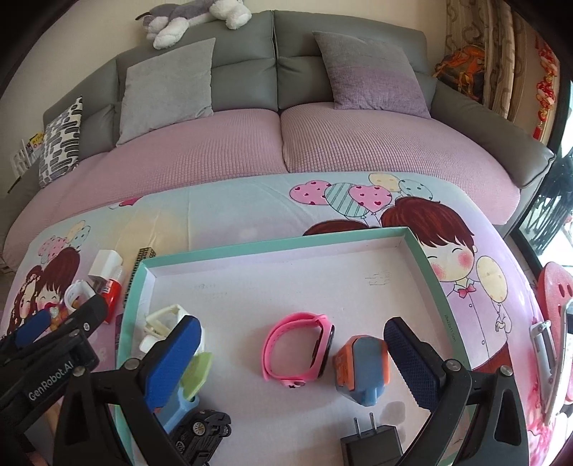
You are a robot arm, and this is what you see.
the teal tray at pixel <279, 247> depth value:
21.4 centimetres
the spot at pixel <432, 160> camera distance:
39.9 centimetres
the spot at pixel <159, 152> minus the spot at pixel <356, 205> depth:
17.6 centimetres
range the spot at pixel <159, 152> to the teal tray at pixel <279, 247>:
47.7 centimetres
the spot at pixel <356, 205> ↔ the spot at pixel <432, 160> distance:
30.8 centimetres
nearest to cam (the spot at pixel <455, 201>|the spot at pixel <178, 395>):
the spot at pixel <178, 395>
